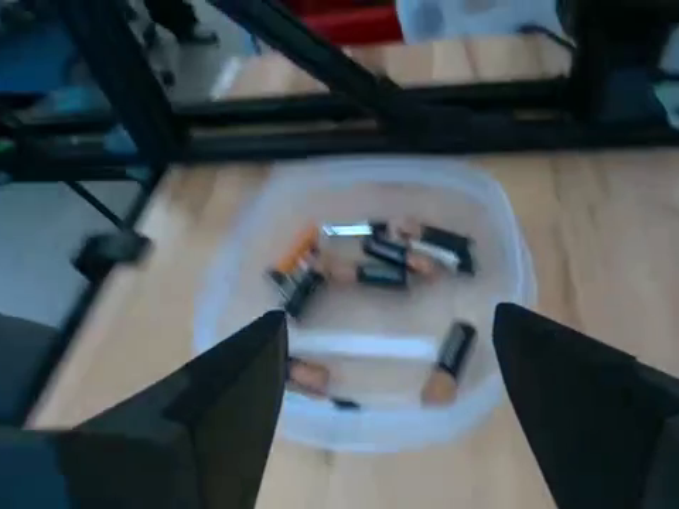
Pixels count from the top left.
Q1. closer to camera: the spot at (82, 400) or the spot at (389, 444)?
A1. The spot at (389, 444).

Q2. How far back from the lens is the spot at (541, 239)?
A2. 12.1 inches.

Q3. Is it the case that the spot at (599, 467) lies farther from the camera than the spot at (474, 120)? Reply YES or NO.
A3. NO.

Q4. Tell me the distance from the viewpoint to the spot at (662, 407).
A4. 2.4 inches.

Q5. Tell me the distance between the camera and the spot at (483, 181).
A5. 13.8 inches.

